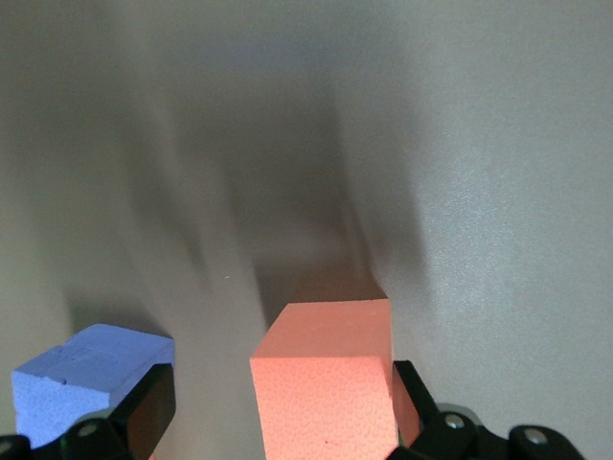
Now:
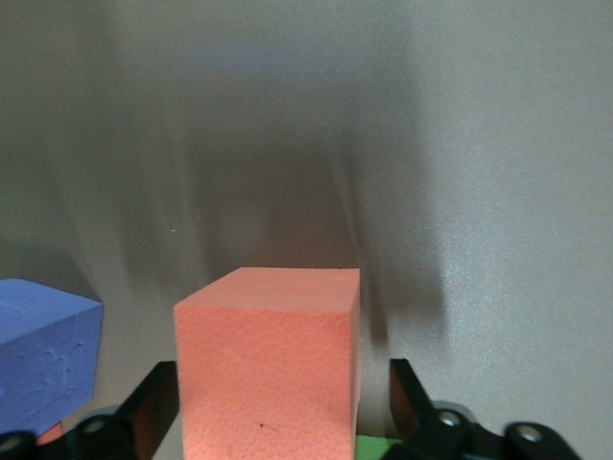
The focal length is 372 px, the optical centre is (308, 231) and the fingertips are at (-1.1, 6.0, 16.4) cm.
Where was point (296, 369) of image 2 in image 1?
[350, 400]
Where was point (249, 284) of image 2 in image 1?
[301, 326]
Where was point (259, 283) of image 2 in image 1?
[308, 325]
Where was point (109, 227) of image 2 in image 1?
[171, 276]
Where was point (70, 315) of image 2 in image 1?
[152, 355]
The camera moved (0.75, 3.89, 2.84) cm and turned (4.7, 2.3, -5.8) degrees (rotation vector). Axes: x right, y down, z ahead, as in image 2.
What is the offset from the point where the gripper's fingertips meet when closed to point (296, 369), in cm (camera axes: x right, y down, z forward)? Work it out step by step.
Same point in image 1: (350, 400)
Lens distortion: small
Corrected for the turn = (350, 400) rotated by (-4.7, -2.3, 5.8) degrees = (317, 441)
Parallax in y = 441 − 369 = 72 px
Pixels from centre = 441 − 231 = 210 px
Depth = (focal length × move down − pixels from centre × move ahead) / parallax = (372 × 3.89 − 210 × 2.84) / 72 = (1447.08 − 596.4) / 72 = 850.68 / 72 = 11.8 cm
Right of the camera = (x − centre x) × depth / focal length = (296 − 308) × 11.8 / 372 = -0.4 cm
Down from the camera = (y − centre y) × depth / focal length = (369 − 231) × 11.8 / 372 = 4.4 cm
From the fingertips = (right, down, depth) − fingertips = (-0.4, 4.4, 11.8) − (-1.1, 6.0, 16.4) = (0.7, -1.6, -4.6) cm
If I closed now, would that point be between the fingertips? no
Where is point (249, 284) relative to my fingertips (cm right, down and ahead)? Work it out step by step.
Same point in image 1: (301, 326)
Lens distortion: small
Corrected for the turn = (301, 326) rotated by (-4.7, -2.3, 5.8) degrees = (274, 357)
Parallax in y = 357 − 284 = 73 px
Pixels from centre = 357 − 231 = 126 px
Depth = (focal length × move down − pixels from centre × move ahead) / parallax = (372 × 3.89 − 126 × 2.84) / 73 = (1447.08 − 357.84) / 73 = 1089.24 / 73 = 14.9 cm
Right of the camera = (x − centre x) × depth / focal length = (249 − 308) × 14.9 / 372 = -2.4 cm
Down from the camera = (y − centre y) × depth / focal length = (284 − 231) × 14.9 / 372 = 2.1 cm
From the fingertips = (right, down, depth) − fingertips = (-2.4, 2.1, 14.9) − (-1.1, 6.0, 16.4) = (-1.3, -3.9, -1.5) cm
If I closed now, would that point be between the fingertips? no
